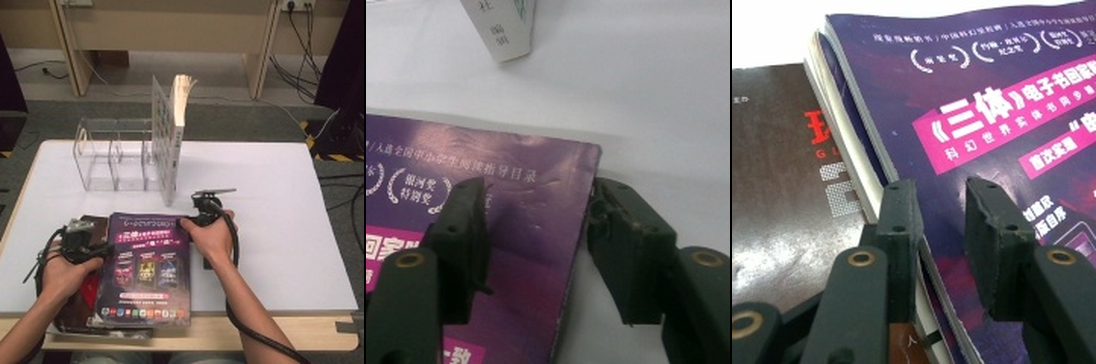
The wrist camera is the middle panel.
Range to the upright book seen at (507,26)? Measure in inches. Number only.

4.9

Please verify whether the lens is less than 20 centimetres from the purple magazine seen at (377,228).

yes

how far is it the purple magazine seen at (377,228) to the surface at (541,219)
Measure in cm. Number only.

6.8

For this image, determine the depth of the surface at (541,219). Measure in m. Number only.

0.115

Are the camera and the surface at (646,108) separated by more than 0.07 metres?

yes

